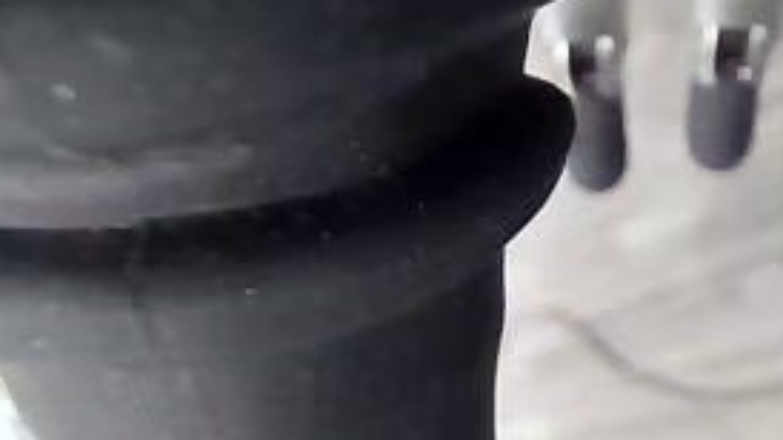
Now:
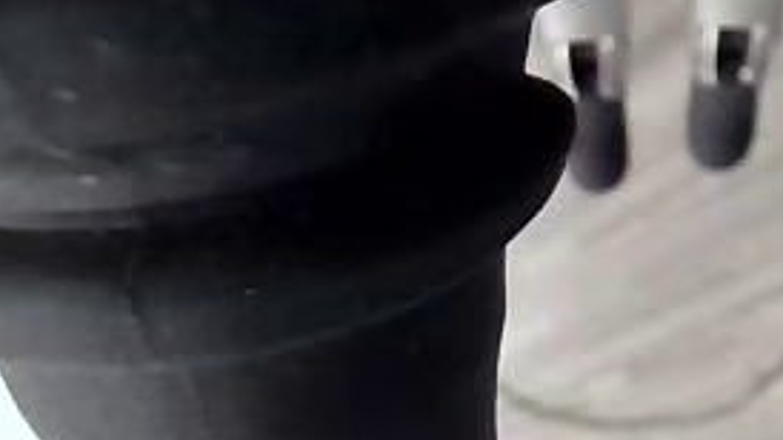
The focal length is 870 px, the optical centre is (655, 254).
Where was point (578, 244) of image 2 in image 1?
hidden
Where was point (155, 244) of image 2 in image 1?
on the gripper
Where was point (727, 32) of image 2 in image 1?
on the gripper
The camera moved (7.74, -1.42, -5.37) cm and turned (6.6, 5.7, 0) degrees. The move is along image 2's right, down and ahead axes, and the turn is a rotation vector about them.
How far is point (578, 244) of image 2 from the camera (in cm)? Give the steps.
Same point in image 1: hidden, so can't triangulate
Estimated depth ≈ 95.6 cm
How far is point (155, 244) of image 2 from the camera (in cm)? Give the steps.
Same point in image 1: it moves with the camera, so can't triangulate
Estimated depth ≈ 6.1 cm
